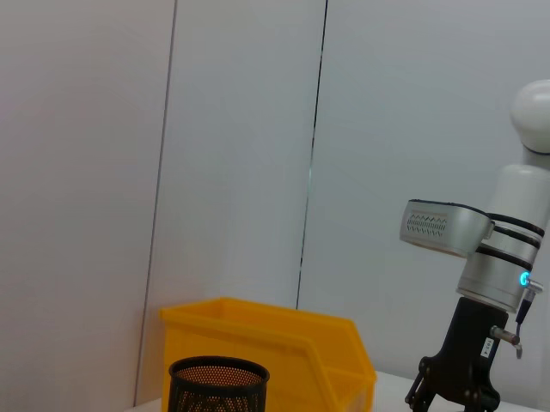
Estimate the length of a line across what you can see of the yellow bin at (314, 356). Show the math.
True size ≈ 23.5 cm
Edges: (164, 354), (367, 355)
Size in pixels = √((367 - 164)² + (355 - 354)²) = 203 px
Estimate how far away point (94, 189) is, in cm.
54.1
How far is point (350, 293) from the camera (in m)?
0.929
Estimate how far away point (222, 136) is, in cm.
73.1
